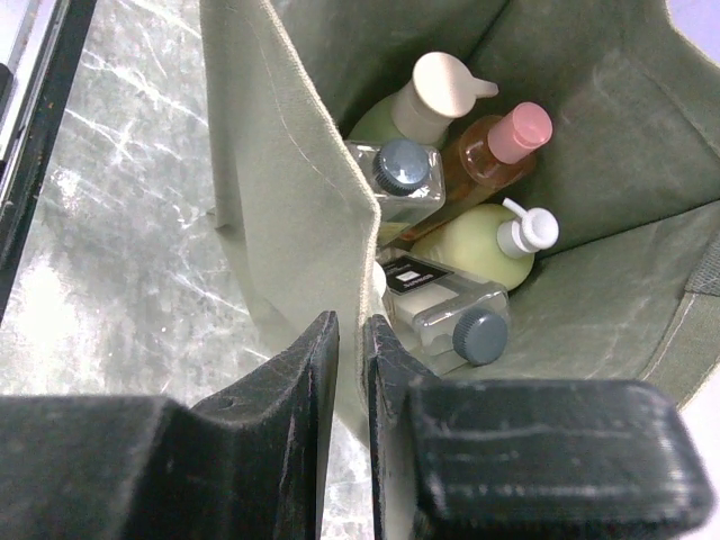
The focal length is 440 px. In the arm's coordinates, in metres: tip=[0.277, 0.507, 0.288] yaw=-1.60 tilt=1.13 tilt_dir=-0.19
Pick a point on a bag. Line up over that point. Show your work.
Bag: pixel (605, 308)
Spot straight below the gripper: (272, 347)
Gap right in the image ≈ 0.185 m
Gap up in the image ≈ 0.019 m
Image right, in the arm's axes = (cos(yaw), sin(yaw)) = (cos(-1.60), sin(-1.60)) = (-0.029, -1.000)
Image up, in the arm's axes = (-sin(yaw), cos(yaw)) = (1.000, -0.029)
Move = gap right × image right + gap up × image up = 0.185 × (-0.029, -1.000) + 0.019 × (1.000, -0.029) = (0.014, -0.186) m
Target = tip + move = (0.277, 0.507) + (0.014, -0.186) = (0.291, 0.321) m
Distance to move = √(0.014² + (-0.186)²) = 0.187 m
Lined up before moving (within 0.02 m)? 0.187 ≥ 0.02, so no
